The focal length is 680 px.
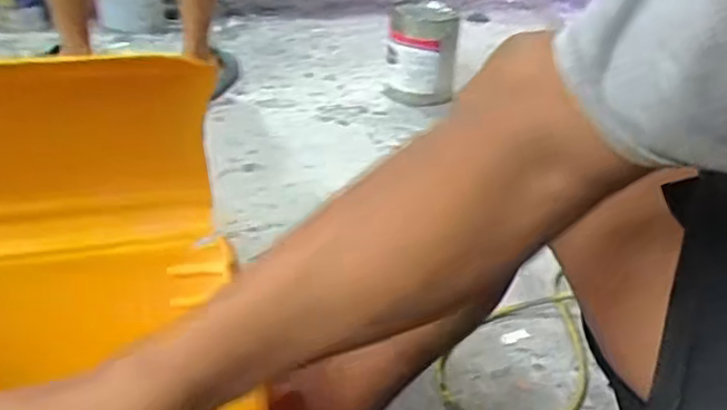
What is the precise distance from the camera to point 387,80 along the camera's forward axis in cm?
160.7

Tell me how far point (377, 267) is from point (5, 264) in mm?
463

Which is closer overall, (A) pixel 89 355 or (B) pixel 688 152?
(B) pixel 688 152

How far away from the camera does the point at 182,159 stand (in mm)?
609

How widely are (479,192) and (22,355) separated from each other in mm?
550

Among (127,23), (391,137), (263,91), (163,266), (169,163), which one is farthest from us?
(127,23)

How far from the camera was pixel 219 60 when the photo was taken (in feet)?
5.123

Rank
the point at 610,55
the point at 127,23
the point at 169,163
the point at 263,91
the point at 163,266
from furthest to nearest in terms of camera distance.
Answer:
the point at 127,23, the point at 263,91, the point at 163,266, the point at 169,163, the point at 610,55

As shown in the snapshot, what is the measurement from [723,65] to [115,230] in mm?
546

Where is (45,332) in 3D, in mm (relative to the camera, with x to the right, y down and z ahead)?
(-305, 122, 675)

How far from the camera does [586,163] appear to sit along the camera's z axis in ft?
1.008

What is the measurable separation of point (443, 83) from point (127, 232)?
1063 mm

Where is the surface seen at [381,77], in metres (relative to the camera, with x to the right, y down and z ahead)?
(0.044, -0.305, 1.629)

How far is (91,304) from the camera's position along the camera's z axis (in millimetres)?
676

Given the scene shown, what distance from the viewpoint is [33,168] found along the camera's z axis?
58.7cm

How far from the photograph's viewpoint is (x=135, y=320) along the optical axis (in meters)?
0.699

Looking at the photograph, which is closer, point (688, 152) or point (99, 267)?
point (688, 152)

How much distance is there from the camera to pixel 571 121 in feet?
1.023

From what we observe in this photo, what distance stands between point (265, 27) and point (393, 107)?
2.119 feet

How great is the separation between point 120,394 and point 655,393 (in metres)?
0.316

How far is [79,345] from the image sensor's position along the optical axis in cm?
69.3

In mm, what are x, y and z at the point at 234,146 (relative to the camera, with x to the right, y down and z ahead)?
(-245, -112, 1321)

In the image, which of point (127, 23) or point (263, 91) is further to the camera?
point (127, 23)
